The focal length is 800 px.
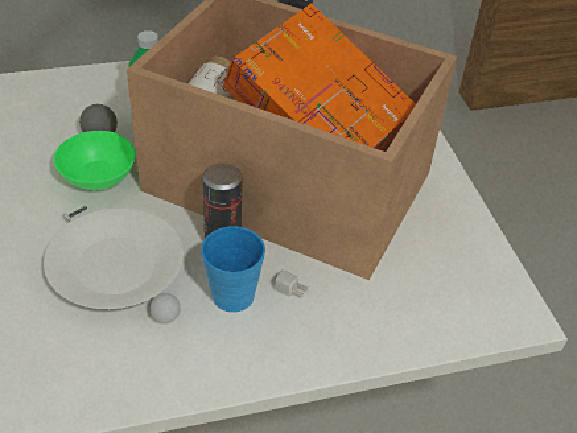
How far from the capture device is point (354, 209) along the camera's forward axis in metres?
1.052

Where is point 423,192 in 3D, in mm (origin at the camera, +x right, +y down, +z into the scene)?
(213, -38, 1265)

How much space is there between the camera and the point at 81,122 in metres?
1.281

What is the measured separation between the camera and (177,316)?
3.426 ft

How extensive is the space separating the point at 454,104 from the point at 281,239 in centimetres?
165.0

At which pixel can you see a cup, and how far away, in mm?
(233,256), 1086 mm

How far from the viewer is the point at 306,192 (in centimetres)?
107.1

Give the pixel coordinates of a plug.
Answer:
[288, 284]

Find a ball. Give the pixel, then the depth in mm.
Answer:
(165, 308), 1028 mm

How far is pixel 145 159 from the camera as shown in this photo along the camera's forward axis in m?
1.178

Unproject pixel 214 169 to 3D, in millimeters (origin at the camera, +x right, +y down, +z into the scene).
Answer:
(-99, -63, 1075)

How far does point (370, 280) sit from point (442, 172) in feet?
0.898

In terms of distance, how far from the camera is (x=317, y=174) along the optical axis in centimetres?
104.2

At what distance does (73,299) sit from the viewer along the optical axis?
1049 millimetres

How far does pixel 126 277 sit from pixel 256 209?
0.676ft

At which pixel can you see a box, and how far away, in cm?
(318,81), 108.9 cm

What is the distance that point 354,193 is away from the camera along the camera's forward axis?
40.69 inches

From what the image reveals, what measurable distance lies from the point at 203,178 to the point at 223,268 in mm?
127
